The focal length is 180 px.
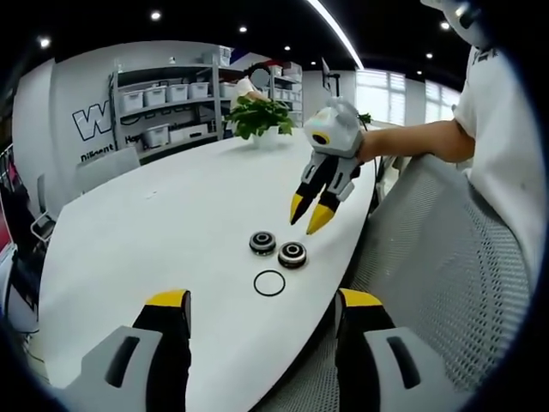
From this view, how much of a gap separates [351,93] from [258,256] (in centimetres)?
600.3

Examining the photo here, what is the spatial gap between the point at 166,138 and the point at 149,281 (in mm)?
2363

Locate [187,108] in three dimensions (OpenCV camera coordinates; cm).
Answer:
(-133.6, -161.8, 238.7)

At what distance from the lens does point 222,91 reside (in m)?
2.312

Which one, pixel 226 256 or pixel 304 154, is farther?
pixel 304 154

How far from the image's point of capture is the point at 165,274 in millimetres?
239

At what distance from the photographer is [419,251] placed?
6.55 inches

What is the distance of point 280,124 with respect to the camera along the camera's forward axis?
87.3cm

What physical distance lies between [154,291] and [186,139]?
93.77 inches

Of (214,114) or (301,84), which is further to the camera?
(301,84)

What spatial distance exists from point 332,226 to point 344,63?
605.5 centimetres

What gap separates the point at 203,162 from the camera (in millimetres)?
790

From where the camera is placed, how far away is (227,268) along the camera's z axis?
258 mm

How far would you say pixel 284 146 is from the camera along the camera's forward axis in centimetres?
101.1

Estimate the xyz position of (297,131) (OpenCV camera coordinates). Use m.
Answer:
(0.263, -0.759, 1.663)

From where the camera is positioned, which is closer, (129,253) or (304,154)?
(129,253)

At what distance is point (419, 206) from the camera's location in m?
0.208
